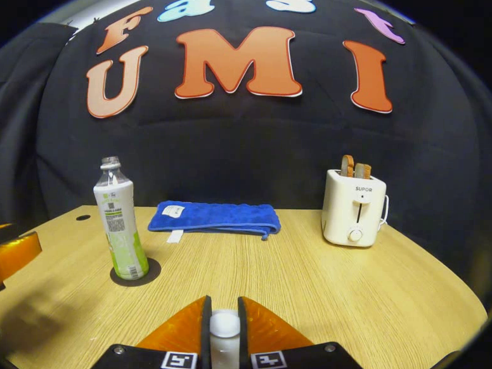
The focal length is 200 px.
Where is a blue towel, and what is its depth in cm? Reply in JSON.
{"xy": [243, 218], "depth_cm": 49.9}
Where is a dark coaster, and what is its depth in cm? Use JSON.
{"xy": [145, 279], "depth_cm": 28.8}
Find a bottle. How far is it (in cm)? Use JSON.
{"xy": [114, 186], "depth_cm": 23.2}
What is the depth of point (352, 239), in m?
0.356
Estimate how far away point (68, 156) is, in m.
0.580
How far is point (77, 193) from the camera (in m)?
0.626
